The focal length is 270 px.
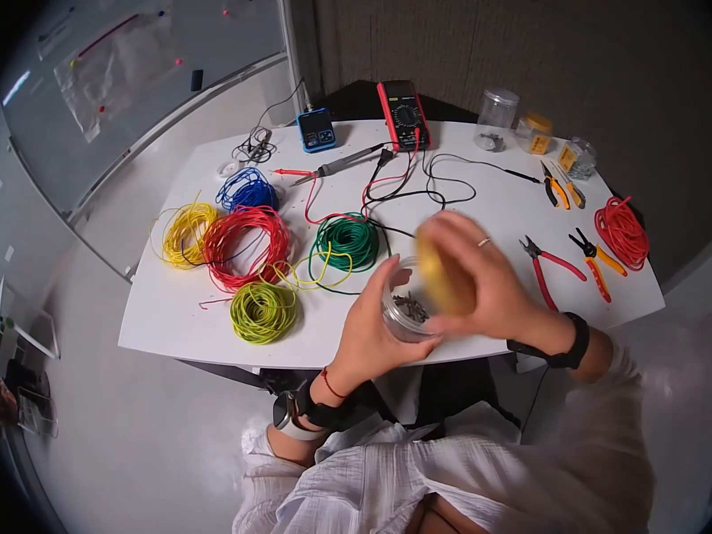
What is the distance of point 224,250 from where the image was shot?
441 millimetres

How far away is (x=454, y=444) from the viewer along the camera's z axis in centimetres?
23.1

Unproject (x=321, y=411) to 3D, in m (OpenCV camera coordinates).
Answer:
(-0.042, 0.166, 0.280)

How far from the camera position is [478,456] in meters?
0.203

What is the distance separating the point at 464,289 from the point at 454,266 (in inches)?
0.86

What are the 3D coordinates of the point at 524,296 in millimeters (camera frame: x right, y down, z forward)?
(148, 27, 207)

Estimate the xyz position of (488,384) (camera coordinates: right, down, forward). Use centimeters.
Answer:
(31.6, 28.9, 56.3)

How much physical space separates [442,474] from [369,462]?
0.075 m

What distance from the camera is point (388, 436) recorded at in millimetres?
376

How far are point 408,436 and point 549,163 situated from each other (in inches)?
27.37

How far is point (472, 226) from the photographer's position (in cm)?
22.1

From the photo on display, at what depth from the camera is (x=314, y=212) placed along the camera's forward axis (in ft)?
1.573

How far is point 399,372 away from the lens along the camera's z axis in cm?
102.7

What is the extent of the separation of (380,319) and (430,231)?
0.114 m

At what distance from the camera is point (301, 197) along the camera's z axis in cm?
49.8

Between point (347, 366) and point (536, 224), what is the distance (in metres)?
0.430

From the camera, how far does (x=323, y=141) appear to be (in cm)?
55.1
